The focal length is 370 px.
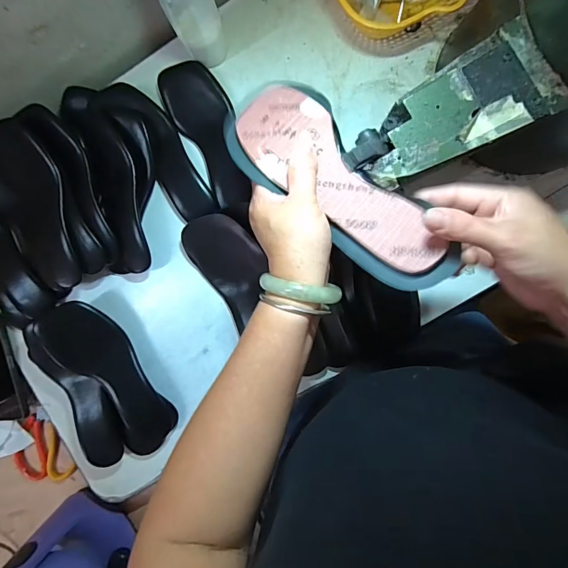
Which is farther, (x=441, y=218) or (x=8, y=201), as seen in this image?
(x=8, y=201)

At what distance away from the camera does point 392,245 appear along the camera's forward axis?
0.970ft

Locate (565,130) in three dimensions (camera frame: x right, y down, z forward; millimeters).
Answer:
(303, -167, 395)

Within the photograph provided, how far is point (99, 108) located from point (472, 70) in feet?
1.432

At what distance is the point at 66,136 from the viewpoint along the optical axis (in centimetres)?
45.9

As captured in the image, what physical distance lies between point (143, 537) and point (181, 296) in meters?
0.305

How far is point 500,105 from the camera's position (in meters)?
0.303

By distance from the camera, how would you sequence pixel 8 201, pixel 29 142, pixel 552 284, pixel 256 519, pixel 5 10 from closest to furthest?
pixel 552 284, pixel 256 519, pixel 5 10, pixel 29 142, pixel 8 201

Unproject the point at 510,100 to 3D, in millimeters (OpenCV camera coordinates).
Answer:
(189, -154, 303)

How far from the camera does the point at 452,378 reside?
35.0cm

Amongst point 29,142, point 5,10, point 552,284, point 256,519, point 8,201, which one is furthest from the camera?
point 8,201

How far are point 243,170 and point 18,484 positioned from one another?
2.164 feet

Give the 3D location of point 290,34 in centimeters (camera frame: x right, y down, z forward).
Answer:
(0.9, -34.2, 48.4)

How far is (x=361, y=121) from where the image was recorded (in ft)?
1.615

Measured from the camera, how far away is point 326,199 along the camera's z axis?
1.011 feet

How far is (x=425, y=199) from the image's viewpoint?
307mm

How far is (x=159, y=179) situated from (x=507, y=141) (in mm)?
449

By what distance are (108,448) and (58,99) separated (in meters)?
0.490

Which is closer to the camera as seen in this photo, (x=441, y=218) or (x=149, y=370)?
(x=441, y=218)

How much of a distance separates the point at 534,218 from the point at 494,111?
0.109 metres

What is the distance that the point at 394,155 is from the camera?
315mm

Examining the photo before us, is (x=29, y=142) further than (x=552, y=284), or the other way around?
(x=29, y=142)

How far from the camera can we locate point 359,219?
30.4cm
